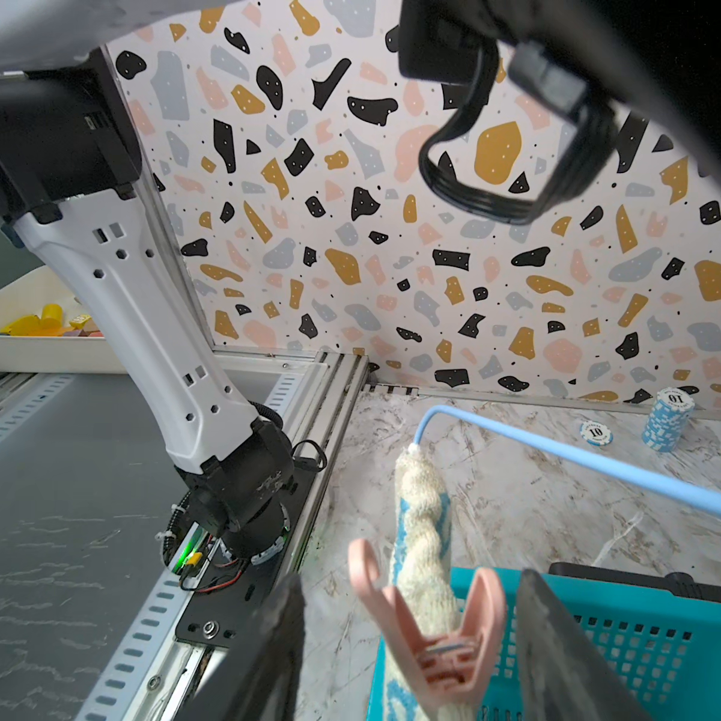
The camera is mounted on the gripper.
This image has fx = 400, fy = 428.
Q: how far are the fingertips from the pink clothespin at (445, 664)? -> About 1.1 inches.
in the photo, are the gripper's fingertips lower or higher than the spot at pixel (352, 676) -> Higher.
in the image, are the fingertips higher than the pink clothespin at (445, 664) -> Yes.
